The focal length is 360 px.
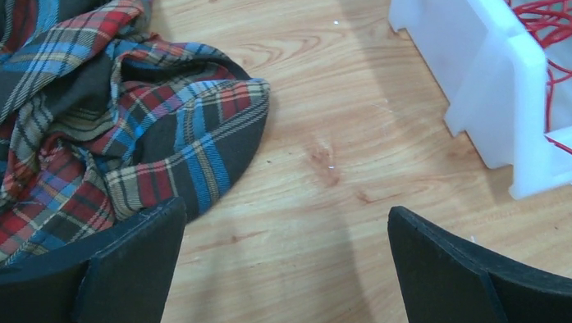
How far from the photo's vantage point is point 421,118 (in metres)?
0.221

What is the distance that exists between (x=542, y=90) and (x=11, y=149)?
24.0 cm

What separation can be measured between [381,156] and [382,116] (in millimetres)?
28

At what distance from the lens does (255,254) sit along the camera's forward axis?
0.636 feet

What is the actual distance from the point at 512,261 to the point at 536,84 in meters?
0.088

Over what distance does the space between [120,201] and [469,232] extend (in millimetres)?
189

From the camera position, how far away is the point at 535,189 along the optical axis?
6.34 inches

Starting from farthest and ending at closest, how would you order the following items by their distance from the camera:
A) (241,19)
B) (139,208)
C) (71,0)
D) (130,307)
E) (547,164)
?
1. (241,19)
2. (71,0)
3. (139,208)
4. (547,164)
5. (130,307)

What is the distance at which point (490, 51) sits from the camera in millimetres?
156

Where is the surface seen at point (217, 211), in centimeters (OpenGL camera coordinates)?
(-4.0, -3.0, -20.7)

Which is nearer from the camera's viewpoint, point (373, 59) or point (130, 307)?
point (130, 307)

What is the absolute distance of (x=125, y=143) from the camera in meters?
0.204

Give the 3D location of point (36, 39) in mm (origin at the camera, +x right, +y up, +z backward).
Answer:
(-134, 65, -189)

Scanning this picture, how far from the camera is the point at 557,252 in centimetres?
17.7

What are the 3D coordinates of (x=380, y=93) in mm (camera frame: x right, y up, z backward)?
(62, 45, -233)

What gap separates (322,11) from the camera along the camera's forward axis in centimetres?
27.2

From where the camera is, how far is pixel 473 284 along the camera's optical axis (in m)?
0.081

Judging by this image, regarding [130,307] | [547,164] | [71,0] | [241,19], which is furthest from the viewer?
[241,19]

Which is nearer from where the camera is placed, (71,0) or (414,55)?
(71,0)

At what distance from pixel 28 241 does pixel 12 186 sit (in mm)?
29

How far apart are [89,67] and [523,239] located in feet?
0.815

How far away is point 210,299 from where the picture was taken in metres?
0.186

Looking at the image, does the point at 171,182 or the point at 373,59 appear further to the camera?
the point at 373,59
